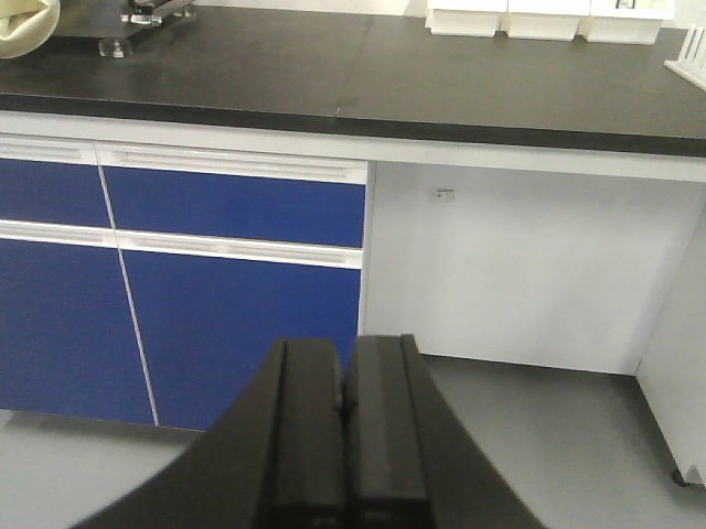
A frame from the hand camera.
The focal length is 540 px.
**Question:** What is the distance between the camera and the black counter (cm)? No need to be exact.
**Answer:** 85

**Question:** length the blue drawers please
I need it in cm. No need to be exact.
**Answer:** 38

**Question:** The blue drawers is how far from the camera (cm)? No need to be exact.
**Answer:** 82

